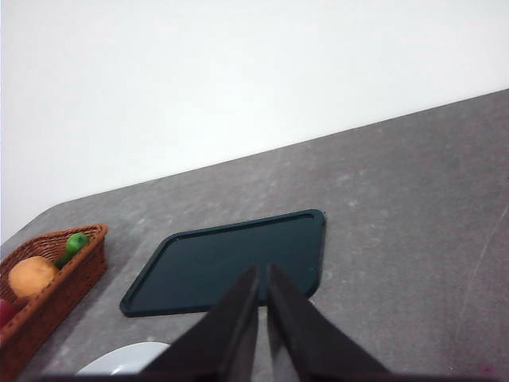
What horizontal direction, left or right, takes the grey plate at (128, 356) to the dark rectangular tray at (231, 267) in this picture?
right

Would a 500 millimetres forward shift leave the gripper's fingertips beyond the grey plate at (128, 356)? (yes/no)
yes

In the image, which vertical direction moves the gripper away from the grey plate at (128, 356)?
up

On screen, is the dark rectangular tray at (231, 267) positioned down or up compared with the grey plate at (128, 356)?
up

